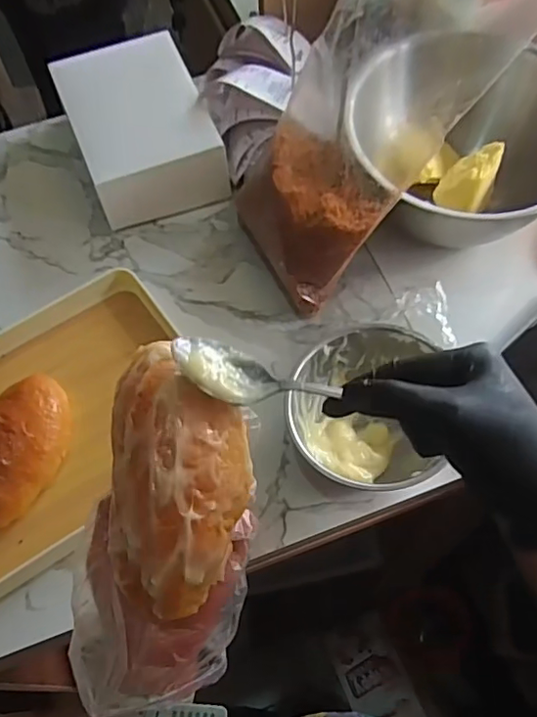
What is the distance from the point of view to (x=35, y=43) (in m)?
1.32

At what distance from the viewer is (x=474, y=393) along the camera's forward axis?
10.39 inches

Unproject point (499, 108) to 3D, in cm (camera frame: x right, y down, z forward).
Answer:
(22.4, -22.1, 62.7)

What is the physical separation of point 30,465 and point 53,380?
9.3 cm

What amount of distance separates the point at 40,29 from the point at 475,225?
105.3 centimetres

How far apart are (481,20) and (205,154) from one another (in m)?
0.34

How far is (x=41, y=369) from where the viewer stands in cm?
59.1

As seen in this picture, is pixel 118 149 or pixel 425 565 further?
pixel 425 565

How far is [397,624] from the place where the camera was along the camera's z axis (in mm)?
1092

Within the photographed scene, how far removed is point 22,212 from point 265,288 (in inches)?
11.62

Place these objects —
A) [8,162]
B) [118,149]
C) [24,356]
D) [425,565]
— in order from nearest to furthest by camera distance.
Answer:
[24,356]
[118,149]
[8,162]
[425,565]

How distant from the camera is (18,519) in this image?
0.49m

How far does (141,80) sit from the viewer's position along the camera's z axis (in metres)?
0.72

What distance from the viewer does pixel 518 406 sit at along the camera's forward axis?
265mm

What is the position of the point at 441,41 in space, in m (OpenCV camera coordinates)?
(0.160, -0.267, 0.614)

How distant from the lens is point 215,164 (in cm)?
68.8

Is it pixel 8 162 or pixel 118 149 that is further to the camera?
pixel 8 162

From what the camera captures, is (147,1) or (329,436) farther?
(147,1)

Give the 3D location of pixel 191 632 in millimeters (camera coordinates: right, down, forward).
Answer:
(-46, 160, 291)

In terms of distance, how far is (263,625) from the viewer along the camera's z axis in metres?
1.10

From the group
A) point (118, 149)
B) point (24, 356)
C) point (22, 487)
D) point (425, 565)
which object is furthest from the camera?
point (425, 565)

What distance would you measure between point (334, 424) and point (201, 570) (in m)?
0.29

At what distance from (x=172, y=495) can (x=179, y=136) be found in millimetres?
495
